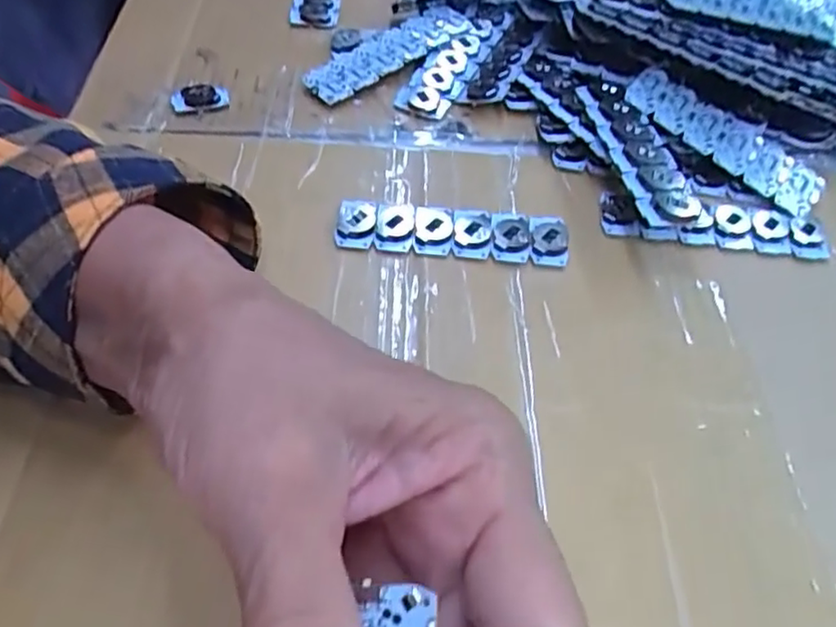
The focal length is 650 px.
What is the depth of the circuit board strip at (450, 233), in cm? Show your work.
Edge pixels: (336, 222), (569, 244)
Actual size ≈ 11.0 cm
Size in pixels = √((569 - 336)² + (244 - 222)²) = 234 px
Distance from the camera = focal length · actual size / size in pixels = 650 · 11.0 / 234 = 30.6 cm
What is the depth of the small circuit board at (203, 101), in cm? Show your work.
Edge pixels: (170, 104), (228, 92)
Actual size ≈ 3.2 cm
Size in pixels = √((228 - 170)² + (104 - 92)²) = 59 px
Distance from the camera = focal length · actual size / size in pixels = 650 · 3.2 / 59 = 35.3 cm
